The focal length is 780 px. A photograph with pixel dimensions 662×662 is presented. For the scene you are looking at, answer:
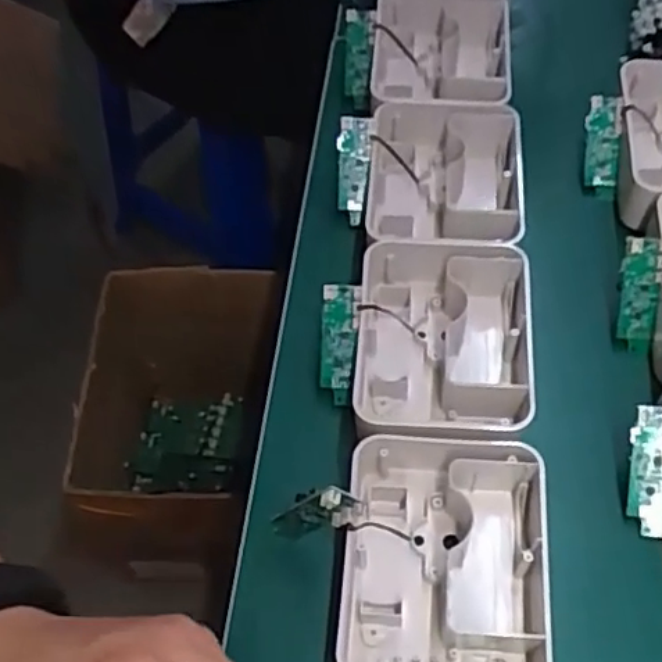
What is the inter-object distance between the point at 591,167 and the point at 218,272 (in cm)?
60.7

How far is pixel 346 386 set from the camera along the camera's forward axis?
1.507ft

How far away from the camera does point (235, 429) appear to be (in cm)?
113.4

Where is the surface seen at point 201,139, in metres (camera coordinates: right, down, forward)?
(-0.206, -0.303, 1.311)

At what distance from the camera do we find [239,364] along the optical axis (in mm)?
1190

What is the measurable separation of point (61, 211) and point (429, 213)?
1.10 m

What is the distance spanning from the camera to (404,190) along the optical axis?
55.3 centimetres

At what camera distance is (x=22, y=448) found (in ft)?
4.13

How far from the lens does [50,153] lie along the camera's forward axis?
138.9 centimetres

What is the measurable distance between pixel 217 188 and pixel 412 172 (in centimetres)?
85.9

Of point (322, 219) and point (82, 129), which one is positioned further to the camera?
point (82, 129)

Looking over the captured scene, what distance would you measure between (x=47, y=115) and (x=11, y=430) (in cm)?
52.6

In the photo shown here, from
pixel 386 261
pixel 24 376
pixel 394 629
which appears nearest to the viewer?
pixel 394 629

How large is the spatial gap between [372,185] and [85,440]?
759 millimetres

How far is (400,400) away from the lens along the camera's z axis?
46.0 cm

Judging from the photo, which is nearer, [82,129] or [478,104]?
[478,104]

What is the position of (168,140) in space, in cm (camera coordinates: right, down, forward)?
(-26.4, -30.6, 133.9)

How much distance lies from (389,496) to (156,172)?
3.584 feet

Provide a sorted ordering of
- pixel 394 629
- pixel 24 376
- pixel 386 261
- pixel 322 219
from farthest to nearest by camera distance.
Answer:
pixel 24 376 → pixel 322 219 → pixel 386 261 → pixel 394 629

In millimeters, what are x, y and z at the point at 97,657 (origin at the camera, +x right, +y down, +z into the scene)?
(-70, 98, 227)

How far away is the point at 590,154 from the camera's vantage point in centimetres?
54.8

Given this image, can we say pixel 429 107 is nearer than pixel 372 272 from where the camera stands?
No

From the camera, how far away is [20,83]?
134.6 cm
